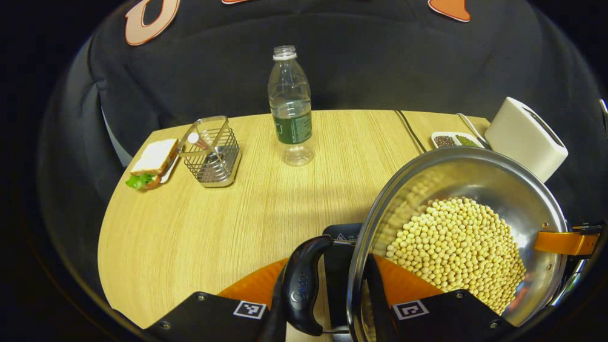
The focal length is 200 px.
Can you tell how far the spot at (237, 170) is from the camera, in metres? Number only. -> 0.412
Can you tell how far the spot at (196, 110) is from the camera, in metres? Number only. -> 0.608
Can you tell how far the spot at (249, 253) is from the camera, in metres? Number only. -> 0.275
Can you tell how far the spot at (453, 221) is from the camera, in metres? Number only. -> 0.159
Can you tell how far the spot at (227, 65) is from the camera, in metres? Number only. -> 0.468
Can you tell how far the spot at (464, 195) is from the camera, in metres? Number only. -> 0.175
